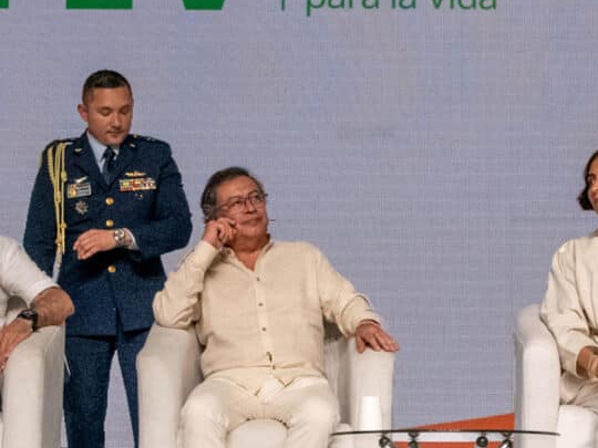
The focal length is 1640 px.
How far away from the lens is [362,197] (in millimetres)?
6121

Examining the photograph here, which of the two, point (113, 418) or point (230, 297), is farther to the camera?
point (113, 418)

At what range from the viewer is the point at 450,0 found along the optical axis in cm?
616

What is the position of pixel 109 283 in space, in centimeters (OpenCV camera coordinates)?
(-59, 19, 511)

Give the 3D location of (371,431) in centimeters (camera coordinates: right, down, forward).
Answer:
(18, 51, 404)

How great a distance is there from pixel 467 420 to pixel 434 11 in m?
1.53

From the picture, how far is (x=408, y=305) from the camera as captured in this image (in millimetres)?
6076

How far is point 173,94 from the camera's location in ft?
20.2

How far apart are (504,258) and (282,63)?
1.10m

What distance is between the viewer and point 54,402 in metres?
4.75

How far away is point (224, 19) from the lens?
617cm

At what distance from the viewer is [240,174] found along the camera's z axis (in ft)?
16.2

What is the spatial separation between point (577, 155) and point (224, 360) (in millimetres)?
1881

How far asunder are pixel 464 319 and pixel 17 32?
1.98 meters

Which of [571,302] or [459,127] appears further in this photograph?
[459,127]

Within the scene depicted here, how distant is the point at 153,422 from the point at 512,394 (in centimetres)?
190

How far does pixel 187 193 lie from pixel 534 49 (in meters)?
1.39

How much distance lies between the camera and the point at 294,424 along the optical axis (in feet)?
14.6

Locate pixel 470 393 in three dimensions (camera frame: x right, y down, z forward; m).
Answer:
(0.63, 0.62, 6.02)

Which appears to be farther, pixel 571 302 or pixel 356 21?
pixel 356 21

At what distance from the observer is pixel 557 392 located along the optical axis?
462 cm
